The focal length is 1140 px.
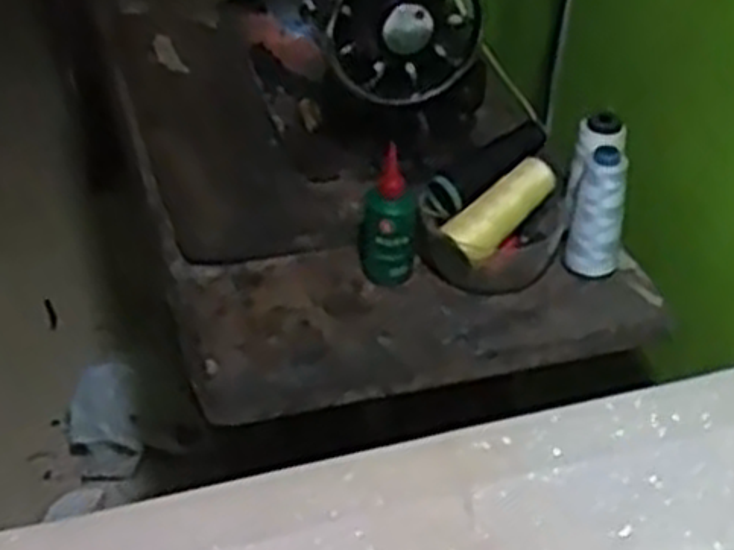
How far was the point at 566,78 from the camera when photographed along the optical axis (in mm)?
1079

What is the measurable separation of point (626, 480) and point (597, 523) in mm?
40

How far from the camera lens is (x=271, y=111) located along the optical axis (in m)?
1.09

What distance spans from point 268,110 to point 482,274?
1.009 ft

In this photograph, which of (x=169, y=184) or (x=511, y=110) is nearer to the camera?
(x=169, y=184)

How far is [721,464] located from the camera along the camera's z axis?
0.76 metres

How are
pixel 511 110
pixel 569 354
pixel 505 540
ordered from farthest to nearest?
pixel 511 110, pixel 569 354, pixel 505 540

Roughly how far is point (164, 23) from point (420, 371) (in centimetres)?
55.0

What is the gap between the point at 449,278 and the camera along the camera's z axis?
35.02 inches

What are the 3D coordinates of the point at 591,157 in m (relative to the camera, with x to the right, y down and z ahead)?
(0.177, -0.093, 0.894)

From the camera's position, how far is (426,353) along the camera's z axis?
875mm

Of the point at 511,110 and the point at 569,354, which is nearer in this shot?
the point at 569,354

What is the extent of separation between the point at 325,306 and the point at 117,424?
33.54 inches

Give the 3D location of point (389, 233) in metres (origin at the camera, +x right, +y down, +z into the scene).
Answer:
(0.019, -0.032, 0.901)

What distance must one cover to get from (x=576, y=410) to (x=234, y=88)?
504 millimetres

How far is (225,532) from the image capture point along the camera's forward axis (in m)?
0.73

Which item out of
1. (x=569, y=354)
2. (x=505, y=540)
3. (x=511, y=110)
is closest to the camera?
(x=505, y=540)

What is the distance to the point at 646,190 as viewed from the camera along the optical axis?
984 millimetres

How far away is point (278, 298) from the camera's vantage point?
0.91 m

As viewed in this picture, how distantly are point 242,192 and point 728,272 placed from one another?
16.19 inches

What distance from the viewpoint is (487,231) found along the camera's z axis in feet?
2.98

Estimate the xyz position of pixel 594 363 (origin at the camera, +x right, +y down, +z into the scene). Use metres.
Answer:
(0.185, 0.072, 0.913)

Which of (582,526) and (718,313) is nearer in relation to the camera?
(582,526)
